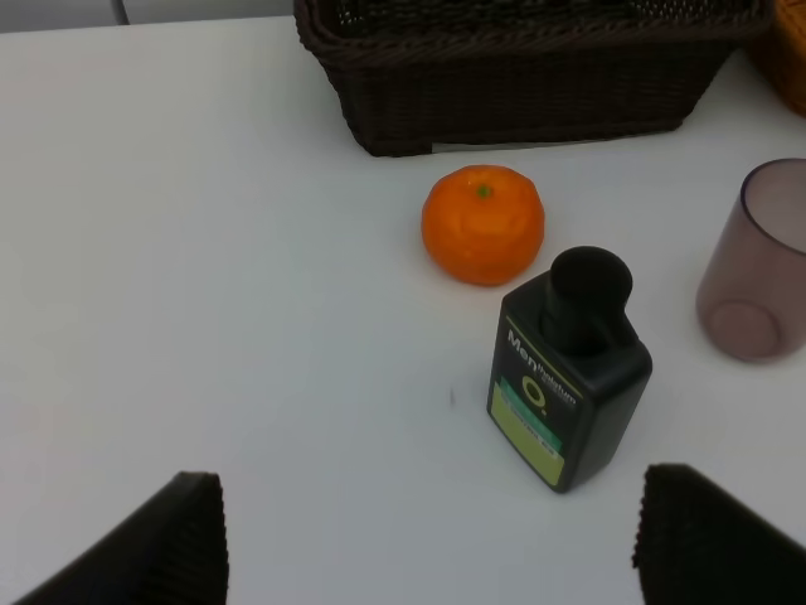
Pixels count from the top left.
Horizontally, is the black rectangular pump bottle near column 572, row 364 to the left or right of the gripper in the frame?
Right.
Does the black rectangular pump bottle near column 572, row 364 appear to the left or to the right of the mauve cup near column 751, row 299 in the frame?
Left.
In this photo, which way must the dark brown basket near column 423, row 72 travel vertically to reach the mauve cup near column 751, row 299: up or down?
Down.
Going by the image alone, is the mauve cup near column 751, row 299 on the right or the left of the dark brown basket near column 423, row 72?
Right.
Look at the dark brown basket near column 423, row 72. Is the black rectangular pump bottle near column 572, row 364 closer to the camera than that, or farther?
Closer.
